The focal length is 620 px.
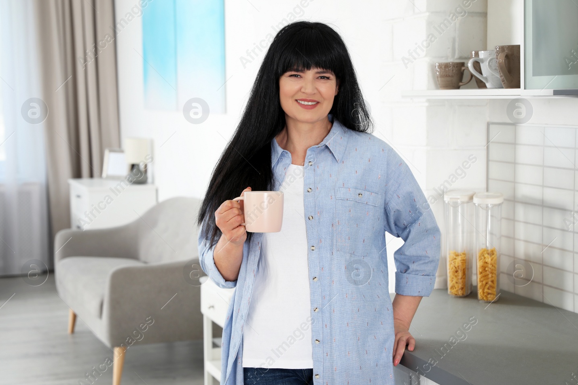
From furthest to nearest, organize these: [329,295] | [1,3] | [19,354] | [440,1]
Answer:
[1,3] > [19,354] > [440,1] > [329,295]

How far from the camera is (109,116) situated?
5495 millimetres

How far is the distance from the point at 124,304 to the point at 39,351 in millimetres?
909

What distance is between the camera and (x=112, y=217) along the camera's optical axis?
4.43 m

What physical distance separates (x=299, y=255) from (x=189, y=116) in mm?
2686

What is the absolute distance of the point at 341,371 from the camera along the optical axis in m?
1.28

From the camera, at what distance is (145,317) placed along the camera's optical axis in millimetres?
2945

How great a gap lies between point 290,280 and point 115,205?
337cm

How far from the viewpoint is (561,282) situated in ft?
5.70

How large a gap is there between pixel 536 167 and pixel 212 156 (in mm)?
2133

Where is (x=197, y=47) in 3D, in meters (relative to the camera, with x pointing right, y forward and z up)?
(-0.55, 3.74, 0.87)

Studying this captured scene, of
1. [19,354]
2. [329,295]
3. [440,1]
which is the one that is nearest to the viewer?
[329,295]

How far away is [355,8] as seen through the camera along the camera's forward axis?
87.2 inches

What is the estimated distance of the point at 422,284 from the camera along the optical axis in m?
1.38

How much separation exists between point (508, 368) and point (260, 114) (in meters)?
0.75

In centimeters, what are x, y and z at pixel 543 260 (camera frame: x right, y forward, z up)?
(72, 180, -20)

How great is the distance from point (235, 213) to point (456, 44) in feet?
3.33

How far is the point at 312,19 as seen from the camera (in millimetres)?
2488

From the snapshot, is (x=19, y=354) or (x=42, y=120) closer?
(x=19, y=354)

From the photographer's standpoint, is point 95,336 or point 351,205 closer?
point 351,205

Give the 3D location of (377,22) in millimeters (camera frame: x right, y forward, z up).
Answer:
(297, 2088, 567)

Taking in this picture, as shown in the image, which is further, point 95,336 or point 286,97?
point 95,336

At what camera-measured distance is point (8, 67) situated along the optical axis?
5.19m
